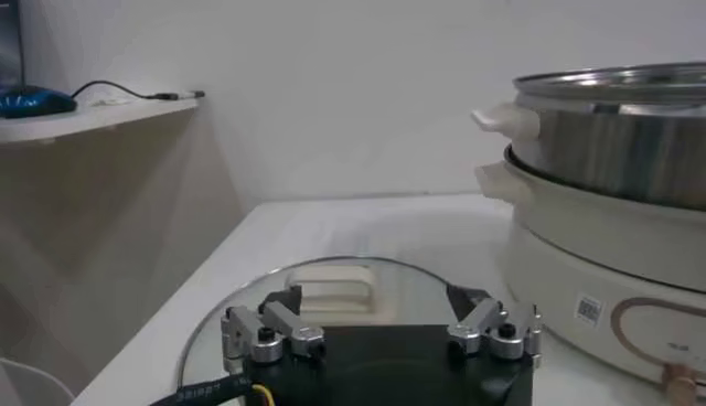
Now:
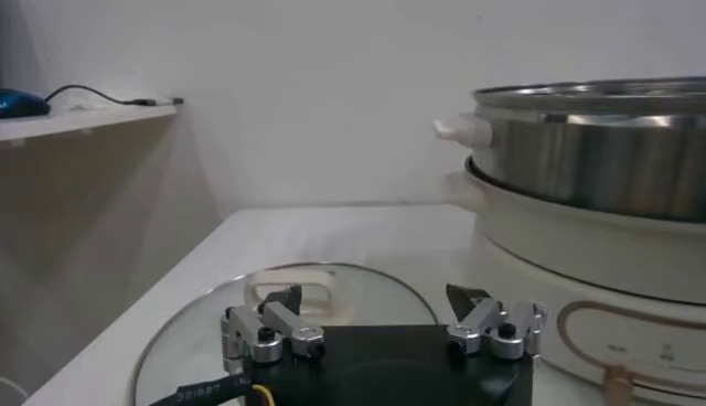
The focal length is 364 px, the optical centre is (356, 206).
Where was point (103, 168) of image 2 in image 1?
[125, 163]
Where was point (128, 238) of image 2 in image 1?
[152, 232]
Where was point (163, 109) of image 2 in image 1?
[185, 103]
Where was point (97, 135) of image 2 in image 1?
[119, 130]
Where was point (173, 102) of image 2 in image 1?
[195, 95]
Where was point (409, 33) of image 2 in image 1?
[434, 19]
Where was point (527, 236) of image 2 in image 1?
[577, 230]
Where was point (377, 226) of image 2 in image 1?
[403, 218]
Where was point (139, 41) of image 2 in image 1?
[159, 34]
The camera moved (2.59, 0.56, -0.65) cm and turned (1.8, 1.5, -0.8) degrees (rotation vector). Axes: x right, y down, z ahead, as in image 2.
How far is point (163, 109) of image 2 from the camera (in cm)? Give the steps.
In image 1: (185, 103)
Lens distortion: small
Without the rotation = (185, 103) rotated by (-1.8, -1.5, 0.8) degrees = (176, 112)
Shift in x = 176 − 163 = 13 px
Pixels from centre = 176 − 356 = -180 px
Depth = (focal length × move right − pixels from centre × move ahead) ÷ shift = (364 × 2.59 − (-180) × (-0.65)) ÷ 13 = (942.76 − 117) ÷ 13 = 825.76 ÷ 13 = 63.5 cm
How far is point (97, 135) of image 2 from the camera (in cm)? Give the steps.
In image 1: (119, 130)
Lens distortion: small
Without the rotation = (119, 130) rotated by (-1.8, -1.5, 0.8) degrees = (108, 137)
Shift in x = 108 − 97 = 11 px
Pixels from centre = 108 − 356 = -248 px
Depth = (focal length × move right − pixels from centre × move ahead) ÷ shift = (364 × 2.59 − (-248) × (-0.65)) ÷ 11 = (942.76 − 161.2) ÷ 11 = 781.56 ÷ 11 = 71.1 cm
